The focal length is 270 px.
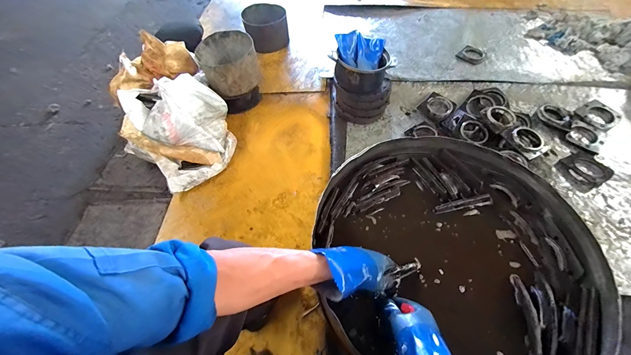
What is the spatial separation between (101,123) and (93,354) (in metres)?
1.48

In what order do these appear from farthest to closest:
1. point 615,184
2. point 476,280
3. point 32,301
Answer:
point 615,184 > point 476,280 > point 32,301

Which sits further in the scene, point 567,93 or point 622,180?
point 567,93

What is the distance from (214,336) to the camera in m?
0.43

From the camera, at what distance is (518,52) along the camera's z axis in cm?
161.3

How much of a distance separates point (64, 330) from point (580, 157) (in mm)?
1630

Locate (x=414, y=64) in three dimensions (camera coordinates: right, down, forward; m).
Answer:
(0.579, -0.663, 1.569)

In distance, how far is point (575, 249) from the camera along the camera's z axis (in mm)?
574

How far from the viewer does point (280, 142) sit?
52.10 inches

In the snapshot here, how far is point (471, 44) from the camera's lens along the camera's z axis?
5.557ft

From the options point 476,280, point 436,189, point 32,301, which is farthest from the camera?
point 436,189

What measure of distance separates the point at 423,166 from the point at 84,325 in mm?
702

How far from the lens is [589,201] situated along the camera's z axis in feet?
3.31

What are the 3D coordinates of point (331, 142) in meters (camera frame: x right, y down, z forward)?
(0.076, -0.168, 1.273)

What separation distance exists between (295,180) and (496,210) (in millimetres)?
747

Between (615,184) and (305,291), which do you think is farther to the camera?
(615,184)

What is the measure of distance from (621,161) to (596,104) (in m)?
0.32

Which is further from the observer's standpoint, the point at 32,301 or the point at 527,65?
the point at 527,65

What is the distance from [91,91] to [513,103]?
2220mm

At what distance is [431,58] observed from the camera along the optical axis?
1608mm

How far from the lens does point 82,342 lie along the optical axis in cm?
22.3

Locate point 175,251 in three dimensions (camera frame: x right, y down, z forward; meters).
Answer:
(-0.188, 0.099, 0.358)

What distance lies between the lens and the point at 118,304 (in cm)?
25.9
